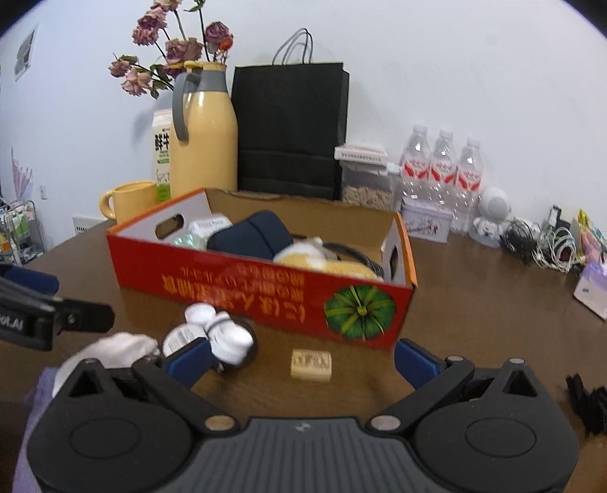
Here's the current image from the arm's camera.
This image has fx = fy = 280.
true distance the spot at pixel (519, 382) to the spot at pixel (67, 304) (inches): 8.5
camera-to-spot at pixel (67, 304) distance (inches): 4.8
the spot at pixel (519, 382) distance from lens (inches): 2.7
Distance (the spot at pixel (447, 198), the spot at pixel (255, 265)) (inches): 19.6
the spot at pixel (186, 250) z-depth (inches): 9.4
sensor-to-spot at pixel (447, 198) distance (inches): 21.4
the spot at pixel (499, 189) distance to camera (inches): 19.8
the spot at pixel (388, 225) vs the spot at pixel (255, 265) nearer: spot at pixel (255, 265)
